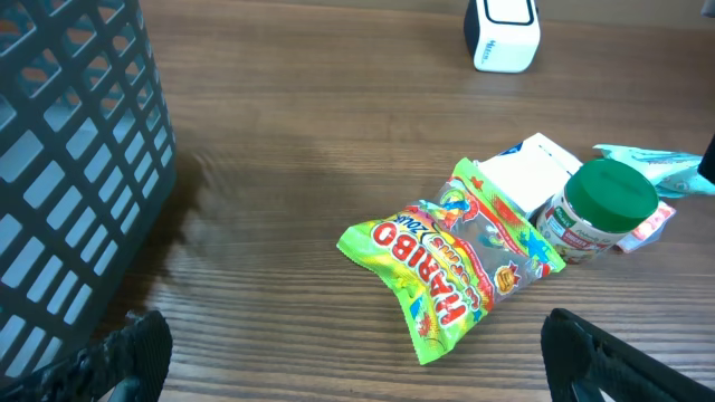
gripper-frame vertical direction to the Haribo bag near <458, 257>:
down
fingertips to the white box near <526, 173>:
35.2 centimetres
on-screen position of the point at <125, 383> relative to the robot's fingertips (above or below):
below
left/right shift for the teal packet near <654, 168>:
right: 31.8 centimetres
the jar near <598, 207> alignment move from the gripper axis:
right: 19.9 centimetres, down: 6.3 centimetres
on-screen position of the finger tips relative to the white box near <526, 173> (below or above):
below
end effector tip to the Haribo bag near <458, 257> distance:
21.9 centimetres
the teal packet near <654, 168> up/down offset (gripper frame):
down: 6.6 centimetres
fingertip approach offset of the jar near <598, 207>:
19.7 centimetres
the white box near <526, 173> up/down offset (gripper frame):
down: 7.2 centimetres
